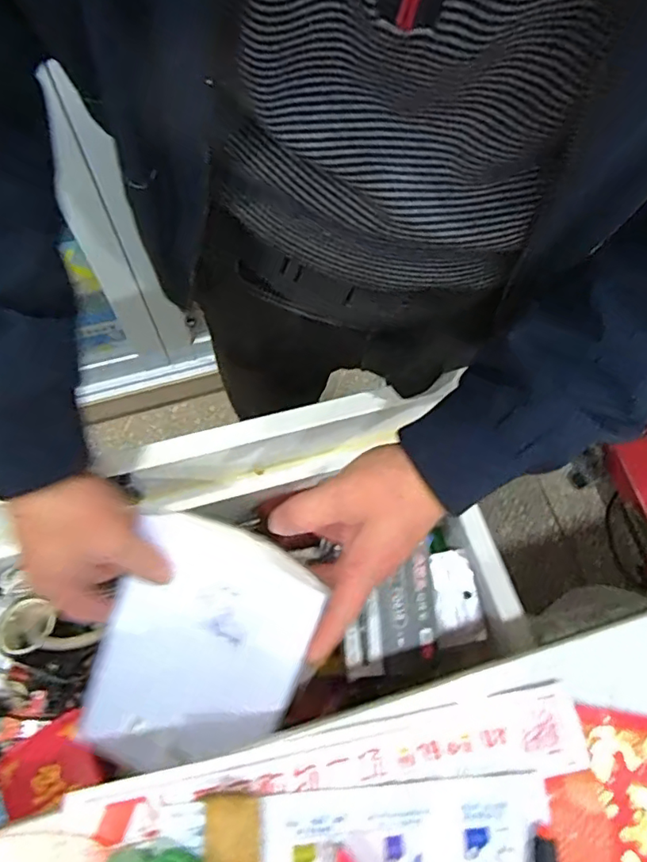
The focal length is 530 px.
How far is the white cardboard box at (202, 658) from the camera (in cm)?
38.0
